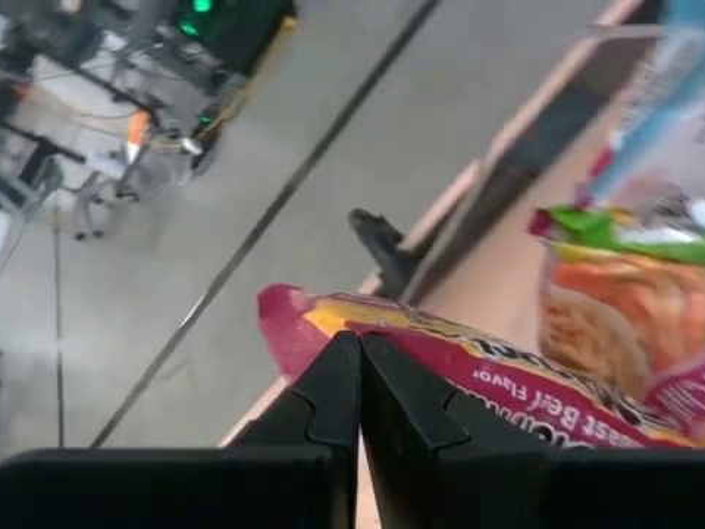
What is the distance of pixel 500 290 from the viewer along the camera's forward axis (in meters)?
0.277

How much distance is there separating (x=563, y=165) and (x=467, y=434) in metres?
0.253

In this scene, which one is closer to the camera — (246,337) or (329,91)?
(246,337)

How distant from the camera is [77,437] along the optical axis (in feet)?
8.718

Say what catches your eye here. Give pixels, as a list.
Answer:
- red beef-flavour noodle packet (491, 373)

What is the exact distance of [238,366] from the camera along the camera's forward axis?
1.853 metres

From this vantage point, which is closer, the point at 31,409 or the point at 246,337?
the point at 246,337

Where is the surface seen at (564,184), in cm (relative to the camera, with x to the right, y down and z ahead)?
(11.8, -4.5, 27.5)

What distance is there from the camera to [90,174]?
335.6 centimetres

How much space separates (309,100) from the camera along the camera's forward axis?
213.3 centimetres

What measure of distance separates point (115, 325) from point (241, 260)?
124.1 centimetres

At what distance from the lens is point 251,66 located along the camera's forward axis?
259.1 cm

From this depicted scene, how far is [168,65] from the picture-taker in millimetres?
2726

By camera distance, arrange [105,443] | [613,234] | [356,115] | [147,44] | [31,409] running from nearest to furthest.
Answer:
[613,234] < [356,115] < [105,443] < [147,44] < [31,409]

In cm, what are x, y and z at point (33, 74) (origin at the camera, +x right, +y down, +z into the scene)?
(-187.9, -112.0, 265.7)

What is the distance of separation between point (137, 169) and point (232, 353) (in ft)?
6.242

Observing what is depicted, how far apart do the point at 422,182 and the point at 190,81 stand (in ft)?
6.309

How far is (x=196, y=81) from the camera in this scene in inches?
109.52
